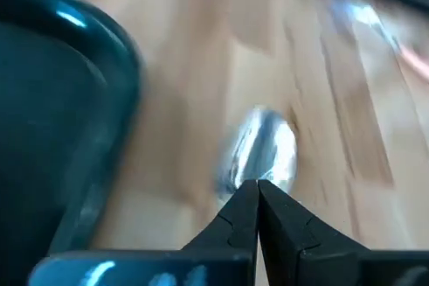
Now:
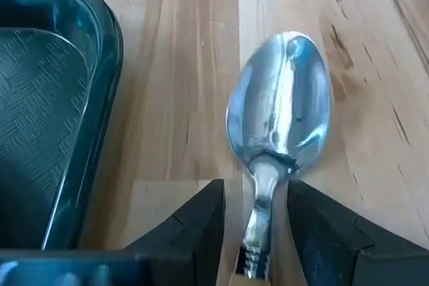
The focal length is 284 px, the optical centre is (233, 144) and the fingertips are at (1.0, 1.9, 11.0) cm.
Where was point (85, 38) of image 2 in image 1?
[113, 69]
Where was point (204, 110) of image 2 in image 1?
[192, 151]
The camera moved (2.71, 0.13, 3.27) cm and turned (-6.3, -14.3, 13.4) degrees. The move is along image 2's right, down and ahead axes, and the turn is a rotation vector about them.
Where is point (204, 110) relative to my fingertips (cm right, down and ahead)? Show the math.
Match in image 1: (192, 151)
Lens distortion: small
Corrected for the turn = (192, 151) rotated by (6.3, 14.3, -13.4) degrees = (262, 121)
Parallax in x = 262 − 204 = 58 px
Pixels from centre = 262 − 233 = 29 px
Depth = (focal length × move right − pixels from centre × move ahead) / parallax = (284 × 2.71 − 29 × 3.27) / 58 = (769.64 − 94.83) / 58 = 674.81 / 58 = 11.6 cm
Right of the camera = (x − centre x) × depth / focal length = (204 − 233) × 11.6 / 284 = -1.2 cm
Down from the camera = (y − centre y) × depth / focal length = (110 − 144) × 11.6 / 284 = -1.4 cm
Offset = (right, down, depth) − fingertips = (-1.2, -1.4, 11.6) − (1.0, 1.9, 11.0) = (-2.2, -3.3, 0.6) cm
Between the fingers? no
